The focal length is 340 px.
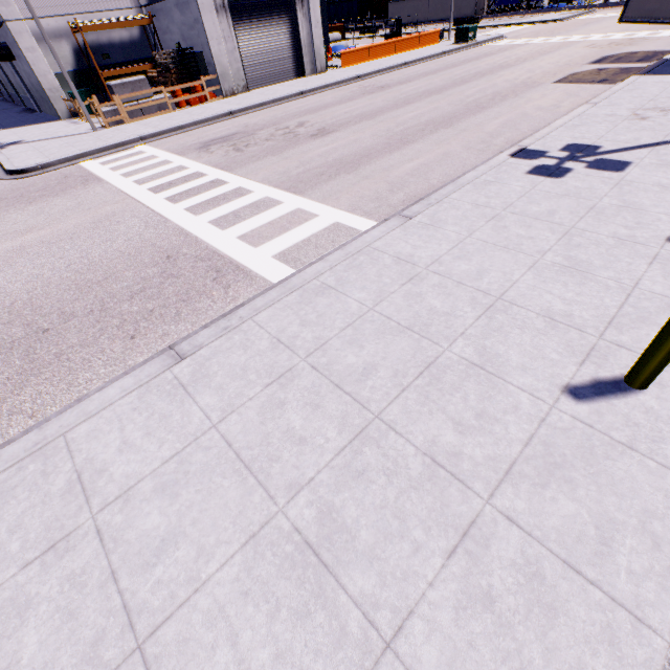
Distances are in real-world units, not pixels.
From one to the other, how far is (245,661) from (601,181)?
9.53 m

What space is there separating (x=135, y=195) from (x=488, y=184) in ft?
33.6

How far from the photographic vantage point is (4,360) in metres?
5.39

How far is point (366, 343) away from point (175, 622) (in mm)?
3207

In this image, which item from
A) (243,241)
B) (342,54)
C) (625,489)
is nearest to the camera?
(625,489)

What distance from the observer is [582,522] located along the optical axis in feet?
8.82

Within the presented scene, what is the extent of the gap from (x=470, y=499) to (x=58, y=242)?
1070 centimetres

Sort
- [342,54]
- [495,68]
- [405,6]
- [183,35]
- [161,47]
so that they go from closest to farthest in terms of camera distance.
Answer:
[495,68] < [183,35] < [161,47] < [342,54] < [405,6]

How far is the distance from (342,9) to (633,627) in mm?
94379

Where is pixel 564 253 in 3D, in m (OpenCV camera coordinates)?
(3.66, -1.29, 5.34)

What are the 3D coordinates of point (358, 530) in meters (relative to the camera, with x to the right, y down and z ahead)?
(0.20, 1.65, 2.83)

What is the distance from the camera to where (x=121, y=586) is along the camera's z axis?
2725mm

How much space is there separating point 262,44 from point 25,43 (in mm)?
13937

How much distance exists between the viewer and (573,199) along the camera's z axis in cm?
661

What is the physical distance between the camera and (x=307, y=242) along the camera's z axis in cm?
710

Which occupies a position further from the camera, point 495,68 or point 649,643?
point 495,68

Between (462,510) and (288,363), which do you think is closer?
(462,510)

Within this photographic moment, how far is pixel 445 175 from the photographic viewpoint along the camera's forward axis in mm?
8914

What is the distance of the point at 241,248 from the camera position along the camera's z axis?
23.7 ft

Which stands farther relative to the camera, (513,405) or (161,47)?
(161,47)

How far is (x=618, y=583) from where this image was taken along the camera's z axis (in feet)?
7.87

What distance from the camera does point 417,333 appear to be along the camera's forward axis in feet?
14.5

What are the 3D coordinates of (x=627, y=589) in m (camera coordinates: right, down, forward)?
(2.07, 1.80, 2.37)
